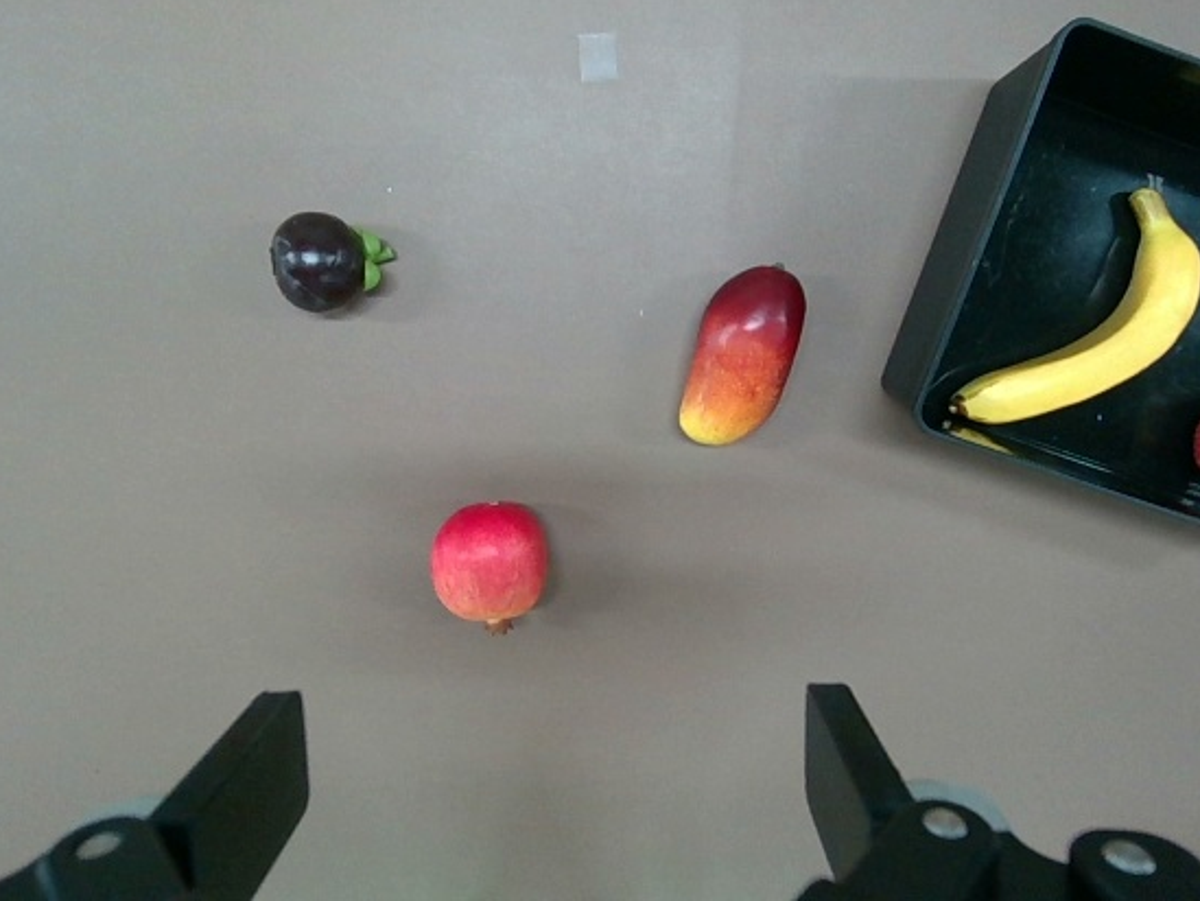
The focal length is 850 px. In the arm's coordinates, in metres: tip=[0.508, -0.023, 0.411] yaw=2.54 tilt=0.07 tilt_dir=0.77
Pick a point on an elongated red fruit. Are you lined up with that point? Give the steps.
Elongated red fruit: at (750, 326)
Where the gripper would land: (607, 381)
Gap right in the image ≈ 0.090 m
Gap up in the image ≈ 0.040 m
Image right, in the arm's axes = (cos(yaw), sin(yaw)) = (cos(2.54), sin(2.54)) = (-0.824, 0.566)
Image up, in the arm's axes = (-sin(yaw), cos(yaw)) = (-0.566, -0.824)
Move = gap right × image right + gap up × image up = 0.090 × (-0.824, 0.566) + 0.040 × (-0.566, -0.824) = (-0.097, 0.018) m
Goal = tip + move = (0.508, -0.023) + (-0.097, 0.018) = (0.411, -0.005) m
Distance to move = √((-0.097)² + 0.018²) = 0.099 m
Lined up (within 0.02 m)? 0.099 ≥ 0.02, so no
